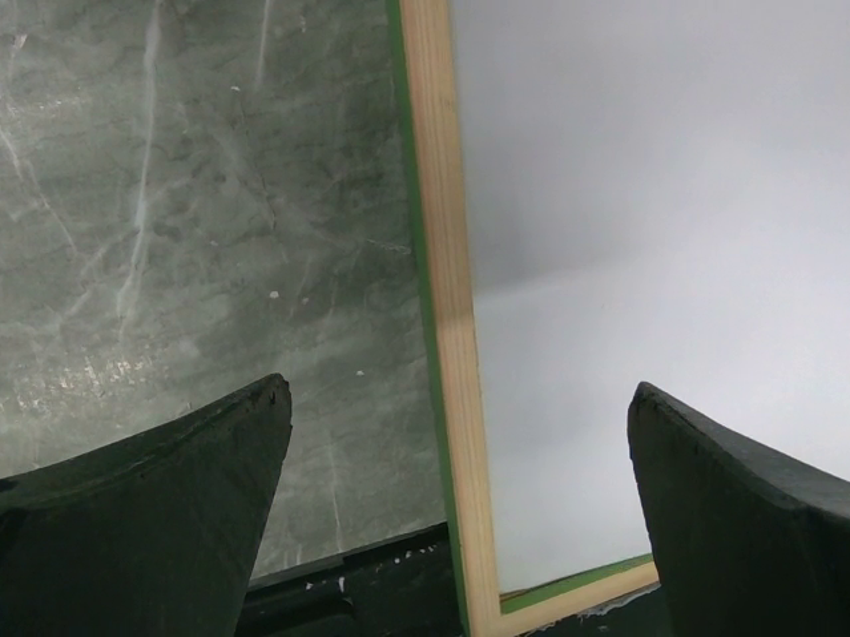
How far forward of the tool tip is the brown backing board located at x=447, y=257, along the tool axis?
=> 2.5 inches
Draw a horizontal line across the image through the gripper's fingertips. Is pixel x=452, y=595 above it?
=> No
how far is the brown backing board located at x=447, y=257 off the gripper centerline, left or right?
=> Left: 0.3 inches
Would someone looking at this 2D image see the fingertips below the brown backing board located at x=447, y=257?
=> Yes
